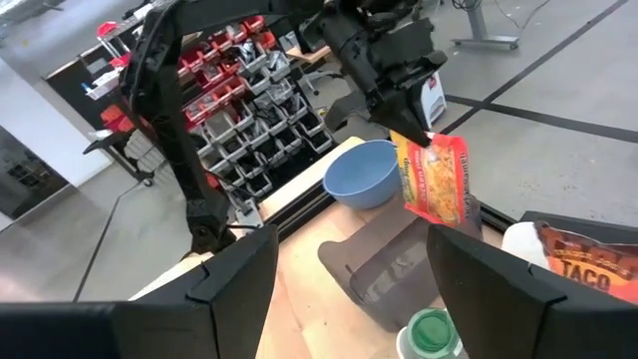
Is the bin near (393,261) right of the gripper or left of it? right
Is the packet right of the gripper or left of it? right
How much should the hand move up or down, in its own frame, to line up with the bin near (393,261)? The gripper should go 0.219 m down.
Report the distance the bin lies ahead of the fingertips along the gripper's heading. 0.304 m more.
